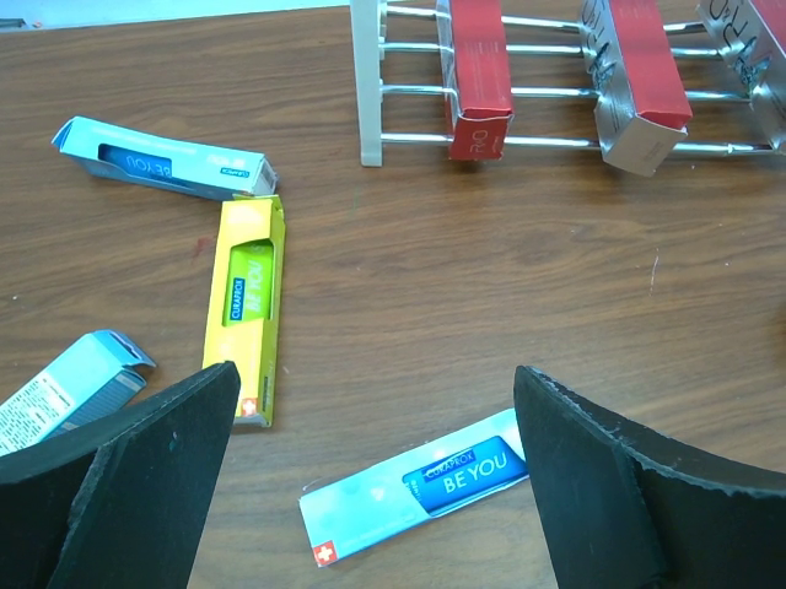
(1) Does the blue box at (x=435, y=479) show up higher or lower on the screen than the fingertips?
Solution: Lower.
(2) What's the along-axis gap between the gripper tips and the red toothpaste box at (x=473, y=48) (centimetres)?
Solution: 30.0 centimetres.
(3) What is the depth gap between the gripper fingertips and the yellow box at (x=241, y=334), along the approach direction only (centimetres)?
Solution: 10.3 centimetres.
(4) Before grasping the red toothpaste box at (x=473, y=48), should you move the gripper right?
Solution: Yes.
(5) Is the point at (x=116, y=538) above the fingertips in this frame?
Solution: No.
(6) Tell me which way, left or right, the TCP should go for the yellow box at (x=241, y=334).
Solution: Left.
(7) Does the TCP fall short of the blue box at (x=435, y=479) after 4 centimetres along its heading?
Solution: No.
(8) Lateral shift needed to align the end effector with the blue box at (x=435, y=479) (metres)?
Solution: 0.027 metres to the right.
